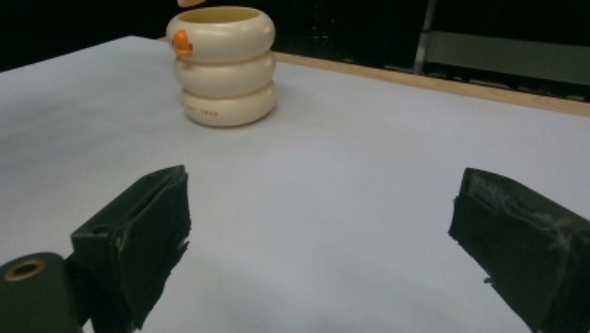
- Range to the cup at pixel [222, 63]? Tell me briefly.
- Estimated at 28.1cm.
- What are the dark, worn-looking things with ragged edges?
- They are the jaws of the gripper.
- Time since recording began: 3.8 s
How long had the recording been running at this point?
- It had been running for 3.8 seconds.
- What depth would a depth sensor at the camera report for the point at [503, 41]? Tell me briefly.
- The depth is 141.4cm.
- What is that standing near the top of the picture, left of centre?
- It's a cream-coloured cup with a ringed shape.
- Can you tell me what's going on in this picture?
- A cream cup with rounded, stacked rings stands on a white tabletop, with the two dark jaws of a gripper in the foreground.
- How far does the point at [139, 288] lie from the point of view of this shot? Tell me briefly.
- Roughly 6.6cm.
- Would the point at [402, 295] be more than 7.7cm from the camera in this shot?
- Yes
